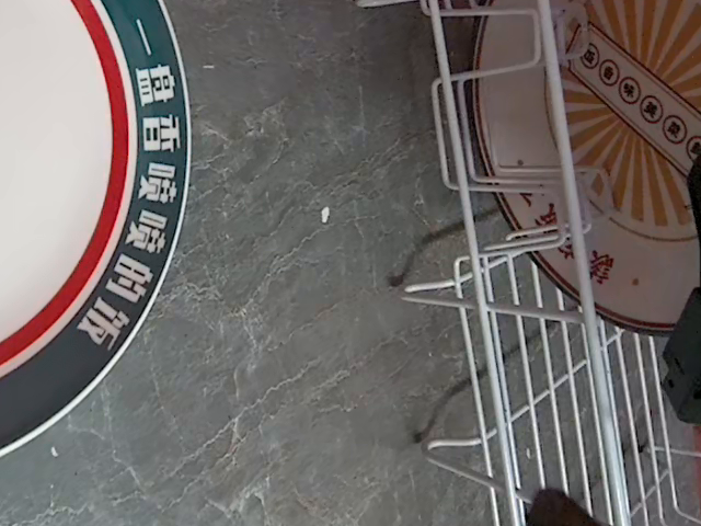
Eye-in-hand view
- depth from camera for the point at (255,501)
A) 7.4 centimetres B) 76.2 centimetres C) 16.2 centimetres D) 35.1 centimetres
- D
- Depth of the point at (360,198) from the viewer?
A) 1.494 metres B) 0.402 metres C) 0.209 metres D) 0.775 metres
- B
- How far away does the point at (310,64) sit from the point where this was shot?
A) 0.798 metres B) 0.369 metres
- B
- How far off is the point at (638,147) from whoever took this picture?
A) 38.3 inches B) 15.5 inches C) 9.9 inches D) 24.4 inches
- B
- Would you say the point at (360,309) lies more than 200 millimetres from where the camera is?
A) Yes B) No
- A
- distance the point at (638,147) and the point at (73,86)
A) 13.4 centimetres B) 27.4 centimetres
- B
